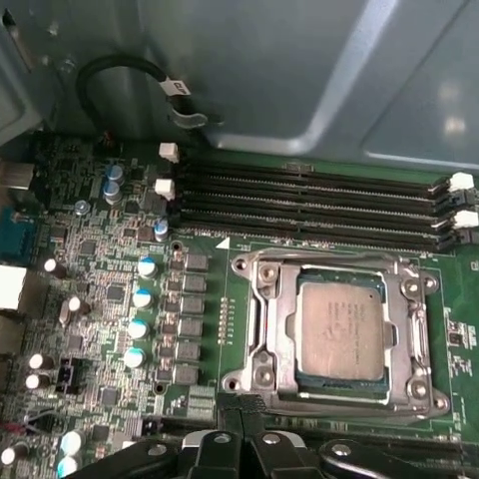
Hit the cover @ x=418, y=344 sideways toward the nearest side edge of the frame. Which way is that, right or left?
right
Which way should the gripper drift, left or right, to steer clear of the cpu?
left
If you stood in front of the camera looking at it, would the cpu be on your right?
no
